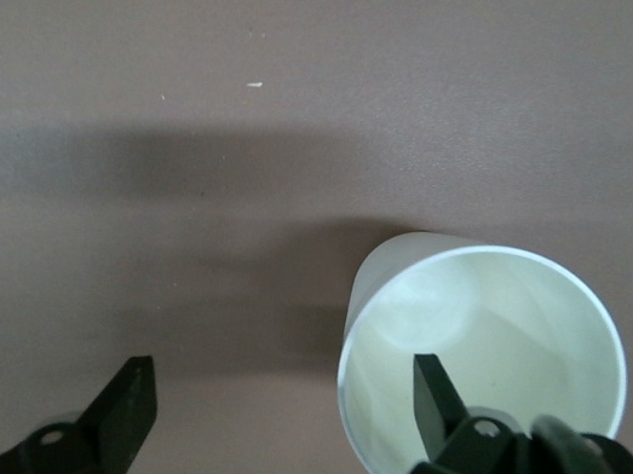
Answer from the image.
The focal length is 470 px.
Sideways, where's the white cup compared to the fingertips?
Right: 8.6 centimetres.
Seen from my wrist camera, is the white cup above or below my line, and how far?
Up: 0.7 centimetres.
